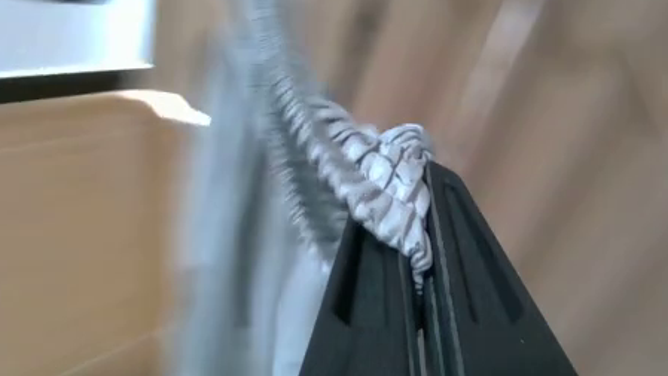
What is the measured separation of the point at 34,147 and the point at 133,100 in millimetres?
357

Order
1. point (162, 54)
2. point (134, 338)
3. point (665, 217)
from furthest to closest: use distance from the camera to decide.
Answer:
point (162, 54), point (134, 338), point (665, 217)

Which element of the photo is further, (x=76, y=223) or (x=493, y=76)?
(x=76, y=223)

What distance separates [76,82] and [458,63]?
1521 millimetres

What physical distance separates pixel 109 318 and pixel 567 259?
1001 mm

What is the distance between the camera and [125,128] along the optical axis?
1.694 m

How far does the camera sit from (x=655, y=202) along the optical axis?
2.469 feet

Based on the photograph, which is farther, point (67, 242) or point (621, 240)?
point (67, 242)

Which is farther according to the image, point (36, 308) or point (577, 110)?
point (36, 308)

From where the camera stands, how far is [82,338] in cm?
107.9

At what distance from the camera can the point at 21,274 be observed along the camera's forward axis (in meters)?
1.192

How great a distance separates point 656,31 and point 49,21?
1797 millimetres

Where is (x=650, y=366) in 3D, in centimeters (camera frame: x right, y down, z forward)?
(59.2, 33.4, 84.2)

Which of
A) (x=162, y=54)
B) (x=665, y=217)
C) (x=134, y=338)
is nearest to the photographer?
(x=665, y=217)

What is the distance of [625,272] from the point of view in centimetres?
81.9

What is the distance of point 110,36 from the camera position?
1668mm

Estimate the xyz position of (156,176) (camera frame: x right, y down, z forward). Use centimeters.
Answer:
(-54.1, -3.5, 153.8)

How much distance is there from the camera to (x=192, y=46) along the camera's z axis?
1402 mm

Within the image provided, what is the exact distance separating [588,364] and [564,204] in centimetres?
34.3

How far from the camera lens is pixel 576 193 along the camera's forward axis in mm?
830

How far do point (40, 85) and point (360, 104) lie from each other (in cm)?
132.1

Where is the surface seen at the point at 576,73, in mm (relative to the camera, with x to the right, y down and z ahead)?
(403, -190, 772)

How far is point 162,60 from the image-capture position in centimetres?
151.3
